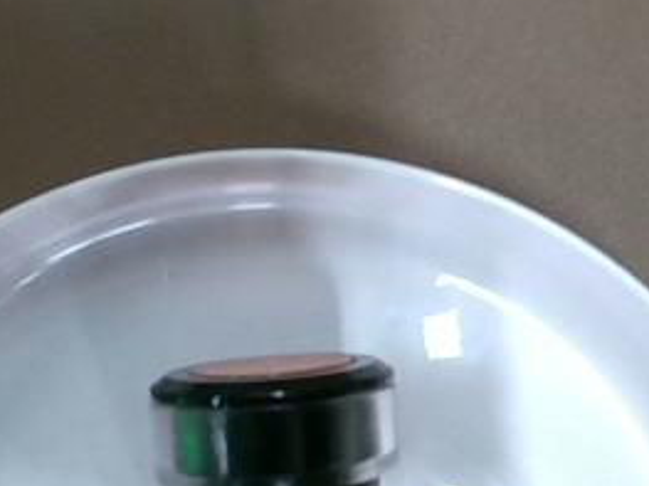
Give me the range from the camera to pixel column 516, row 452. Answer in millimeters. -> 159mm
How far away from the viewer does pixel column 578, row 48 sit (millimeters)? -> 163mm
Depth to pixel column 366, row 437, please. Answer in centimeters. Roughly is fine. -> 13cm
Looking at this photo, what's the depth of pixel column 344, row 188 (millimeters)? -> 148mm
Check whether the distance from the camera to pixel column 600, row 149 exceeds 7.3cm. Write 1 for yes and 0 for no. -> 1
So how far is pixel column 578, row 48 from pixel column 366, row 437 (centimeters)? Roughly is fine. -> 8cm
